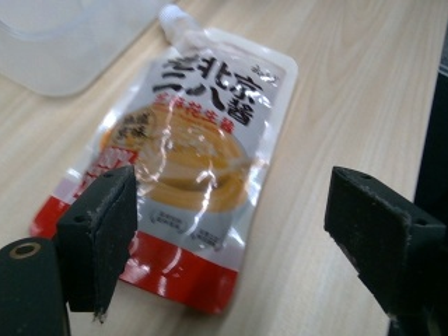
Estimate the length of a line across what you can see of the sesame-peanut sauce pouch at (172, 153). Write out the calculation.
Actual span ~ 9.1 cm
Opposite edges: (102, 122), (259, 192)
Span in the image = sqrt((259 - 102)**2 + (192 - 122)**2) = 172 px
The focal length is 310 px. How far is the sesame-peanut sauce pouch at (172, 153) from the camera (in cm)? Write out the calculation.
Distance from the camera = focal length * actual span / span in the image = 310 * 9.1 / 172 = 16.4 cm
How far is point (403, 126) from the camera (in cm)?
19.5
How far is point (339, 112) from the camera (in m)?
0.194
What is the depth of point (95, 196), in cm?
7.8
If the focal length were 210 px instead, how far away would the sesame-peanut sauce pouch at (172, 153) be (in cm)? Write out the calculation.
Distance from the camera = focal length * actual span / span in the image = 210 * 9.1 / 172 = 11.1 cm
